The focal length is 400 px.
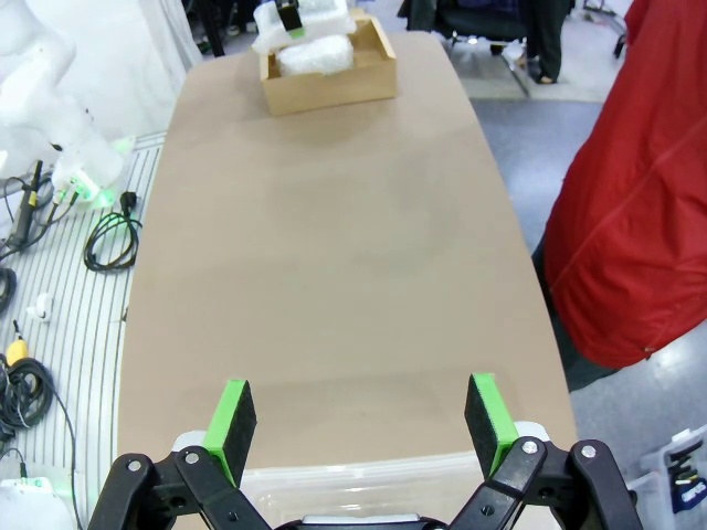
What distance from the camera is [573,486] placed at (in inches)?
3.29

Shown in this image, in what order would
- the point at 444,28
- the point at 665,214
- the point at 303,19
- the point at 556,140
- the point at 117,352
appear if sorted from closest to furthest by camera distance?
the point at 665,214 → the point at 303,19 → the point at 117,352 → the point at 556,140 → the point at 444,28

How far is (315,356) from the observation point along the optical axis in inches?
19.45

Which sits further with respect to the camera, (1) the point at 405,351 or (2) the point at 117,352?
(2) the point at 117,352

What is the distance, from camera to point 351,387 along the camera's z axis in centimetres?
47.3

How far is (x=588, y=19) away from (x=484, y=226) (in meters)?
3.544

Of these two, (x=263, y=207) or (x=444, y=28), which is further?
(x=444, y=28)

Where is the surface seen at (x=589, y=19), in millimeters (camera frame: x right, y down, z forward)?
(2092, -2263, 2612)

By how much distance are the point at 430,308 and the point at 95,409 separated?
614 mm

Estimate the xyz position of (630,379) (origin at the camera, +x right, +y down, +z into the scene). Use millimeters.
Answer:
(1093, 417, 1289)

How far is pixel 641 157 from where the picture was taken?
39.2cm

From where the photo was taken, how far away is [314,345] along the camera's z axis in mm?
500

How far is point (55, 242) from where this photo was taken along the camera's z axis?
790mm

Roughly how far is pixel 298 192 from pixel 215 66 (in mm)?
483

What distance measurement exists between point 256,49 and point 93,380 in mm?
660

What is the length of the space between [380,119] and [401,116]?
0.130 ft

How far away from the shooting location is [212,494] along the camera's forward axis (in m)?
0.082

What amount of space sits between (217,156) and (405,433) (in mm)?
554

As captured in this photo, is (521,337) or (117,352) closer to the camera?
(521,337)

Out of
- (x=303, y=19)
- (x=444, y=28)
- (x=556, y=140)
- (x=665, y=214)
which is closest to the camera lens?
(x=665, y=214)

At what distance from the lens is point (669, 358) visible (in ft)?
4.278

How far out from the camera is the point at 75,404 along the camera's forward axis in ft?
1.987

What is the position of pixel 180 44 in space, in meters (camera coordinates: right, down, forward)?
(-0.922, -1.220, 1.758)
